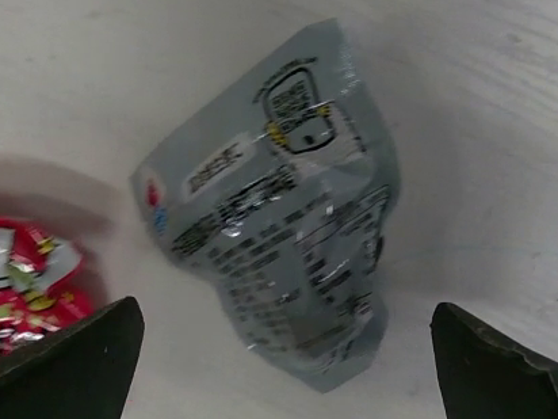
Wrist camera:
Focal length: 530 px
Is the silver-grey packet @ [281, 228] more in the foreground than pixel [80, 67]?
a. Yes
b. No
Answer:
a
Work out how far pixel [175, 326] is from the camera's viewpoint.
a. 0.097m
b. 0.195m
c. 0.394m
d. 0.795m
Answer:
b
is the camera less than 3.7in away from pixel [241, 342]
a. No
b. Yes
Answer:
a
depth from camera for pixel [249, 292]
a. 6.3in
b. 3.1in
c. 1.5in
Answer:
a
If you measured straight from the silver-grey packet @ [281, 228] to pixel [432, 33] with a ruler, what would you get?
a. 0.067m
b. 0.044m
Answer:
a
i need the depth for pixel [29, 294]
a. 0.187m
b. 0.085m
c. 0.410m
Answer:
a
